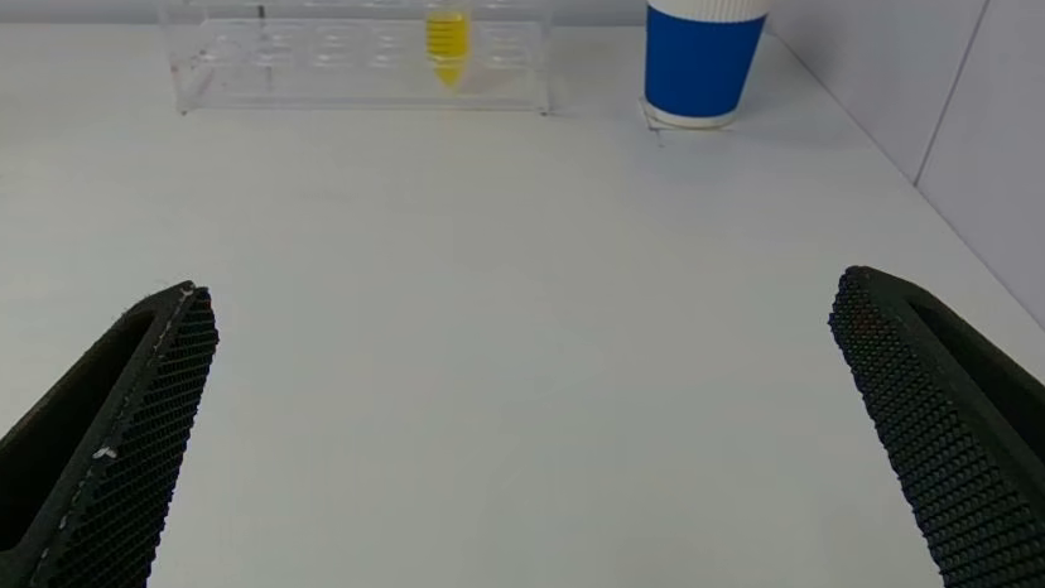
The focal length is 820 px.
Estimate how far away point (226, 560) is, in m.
0.257
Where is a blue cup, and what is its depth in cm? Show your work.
Position in the image: (703, 6)
Opposite edges: (646, 37), (758, 39)
Size in pixels = sqrt((758 - 646)^2 + (39 - 37)^2) = 112 px
Real size: about 6.4 cm
Distance = focal length * real size / size in pixels = 820 * 6.4 / 112 = 46.9 cm
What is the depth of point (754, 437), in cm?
30.2
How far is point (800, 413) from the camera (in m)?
0.312
